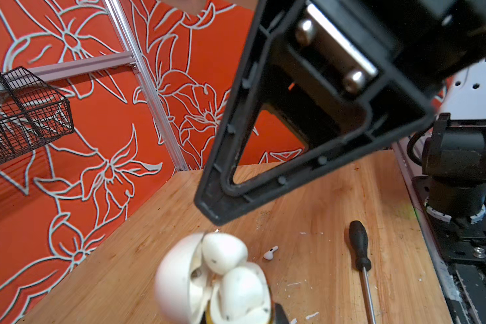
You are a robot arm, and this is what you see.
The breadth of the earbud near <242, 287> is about 1.4 centimetres.
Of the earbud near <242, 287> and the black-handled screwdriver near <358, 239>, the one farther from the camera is the black-handled screwdriver.
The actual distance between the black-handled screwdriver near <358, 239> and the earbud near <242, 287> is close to 33.3 centimetres.
